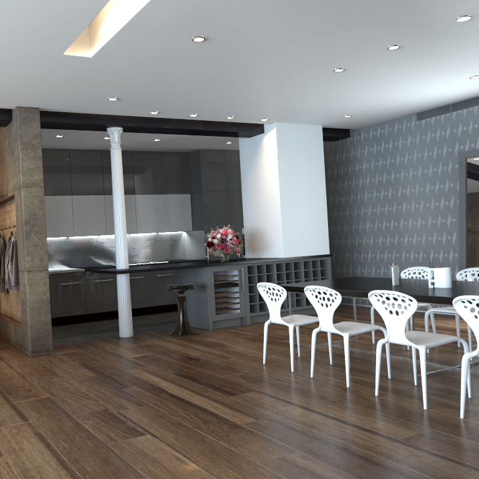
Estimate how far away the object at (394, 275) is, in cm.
535.0
